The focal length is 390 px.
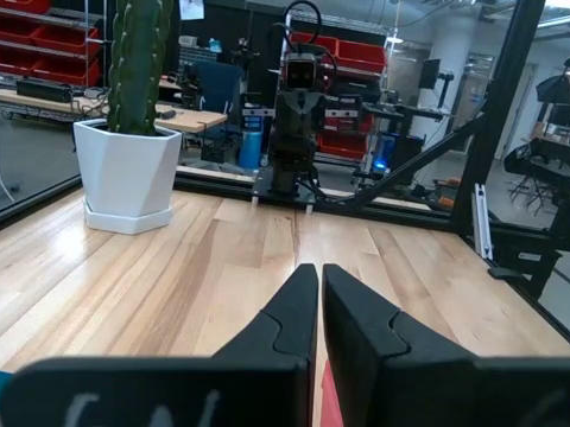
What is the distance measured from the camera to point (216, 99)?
3567 millimetres

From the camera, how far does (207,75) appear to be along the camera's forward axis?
140.74 inches

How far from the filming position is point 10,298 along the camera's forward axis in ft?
1.228

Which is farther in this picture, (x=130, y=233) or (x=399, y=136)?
(x=399, y=136)

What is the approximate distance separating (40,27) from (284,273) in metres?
5.498

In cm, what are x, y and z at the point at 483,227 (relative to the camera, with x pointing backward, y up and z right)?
(-71.0, -2.6, 37.0)

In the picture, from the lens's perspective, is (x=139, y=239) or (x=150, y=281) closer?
(x=150, y=281)

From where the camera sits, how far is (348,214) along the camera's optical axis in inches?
30.79

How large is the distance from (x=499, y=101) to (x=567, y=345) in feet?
1.444

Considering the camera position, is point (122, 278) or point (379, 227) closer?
point (122, 278)

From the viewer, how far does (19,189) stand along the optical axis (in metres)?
2.820

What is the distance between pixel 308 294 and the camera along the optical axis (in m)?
0.083

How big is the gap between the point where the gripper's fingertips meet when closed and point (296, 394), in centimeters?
7.5

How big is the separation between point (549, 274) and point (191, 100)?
2.645 m

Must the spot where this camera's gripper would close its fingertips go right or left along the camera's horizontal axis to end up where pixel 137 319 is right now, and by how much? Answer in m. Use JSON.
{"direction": "left", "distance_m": 0.156}

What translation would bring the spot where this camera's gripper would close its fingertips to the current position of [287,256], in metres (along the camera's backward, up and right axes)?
(-0.454, -0.043, -0.006)

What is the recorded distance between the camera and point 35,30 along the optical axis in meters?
4.570

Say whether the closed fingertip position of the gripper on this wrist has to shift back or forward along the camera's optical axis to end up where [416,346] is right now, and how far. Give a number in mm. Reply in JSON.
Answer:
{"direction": "back", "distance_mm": 48}

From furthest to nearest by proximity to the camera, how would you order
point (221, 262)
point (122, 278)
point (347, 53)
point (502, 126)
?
1. point (347, 53)
2. point (502, 126)
3. point (221, 262)
4. point (122, 278)

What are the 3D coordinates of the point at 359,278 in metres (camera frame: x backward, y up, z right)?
(-0.533, -0.090, 0.103)

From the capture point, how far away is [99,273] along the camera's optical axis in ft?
1.444

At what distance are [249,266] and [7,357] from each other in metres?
0.279

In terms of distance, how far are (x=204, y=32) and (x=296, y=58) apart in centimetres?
477.7

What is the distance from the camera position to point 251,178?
86.1 centimetres

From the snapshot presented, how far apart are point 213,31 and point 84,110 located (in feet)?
10.996

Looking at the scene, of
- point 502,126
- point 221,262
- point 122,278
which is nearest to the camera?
point 122,278

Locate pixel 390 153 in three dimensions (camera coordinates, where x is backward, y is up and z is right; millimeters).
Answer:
(-4223, 658, 1154)
